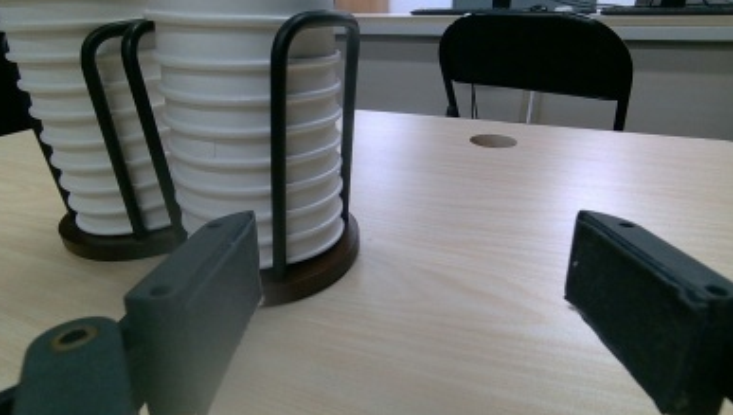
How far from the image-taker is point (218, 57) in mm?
165

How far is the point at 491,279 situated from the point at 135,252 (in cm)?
20.7

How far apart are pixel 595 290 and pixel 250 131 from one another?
142 mm

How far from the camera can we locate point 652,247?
7.7 cm

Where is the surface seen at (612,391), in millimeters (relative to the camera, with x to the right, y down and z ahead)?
(95, 71, 155)

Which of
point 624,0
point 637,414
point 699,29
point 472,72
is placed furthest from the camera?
point 624,0

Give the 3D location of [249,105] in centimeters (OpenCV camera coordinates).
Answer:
(-4.8, -4.2, 17.1)

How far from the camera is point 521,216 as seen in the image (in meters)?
0.28

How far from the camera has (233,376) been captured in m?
0.17

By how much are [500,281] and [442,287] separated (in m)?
0.03

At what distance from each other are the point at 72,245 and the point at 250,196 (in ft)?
0.47

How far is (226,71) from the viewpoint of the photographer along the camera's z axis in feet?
0.55

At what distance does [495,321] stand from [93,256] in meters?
0.23

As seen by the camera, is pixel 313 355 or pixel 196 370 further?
pixel 313 355

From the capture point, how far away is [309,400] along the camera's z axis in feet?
0.52

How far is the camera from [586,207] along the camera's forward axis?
295 mm

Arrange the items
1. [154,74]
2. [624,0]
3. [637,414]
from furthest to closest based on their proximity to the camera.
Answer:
[624,0]
[154,74]
[637,414]

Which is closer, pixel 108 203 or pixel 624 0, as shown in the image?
pixel 108 203

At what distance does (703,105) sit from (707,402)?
158.3 centimetres

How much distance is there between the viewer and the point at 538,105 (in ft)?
4.75

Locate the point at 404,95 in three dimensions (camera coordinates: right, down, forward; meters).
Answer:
(0.150, -0.438, 1.612)

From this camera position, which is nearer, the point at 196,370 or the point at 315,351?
the point at 196,370

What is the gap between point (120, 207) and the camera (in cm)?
24.2
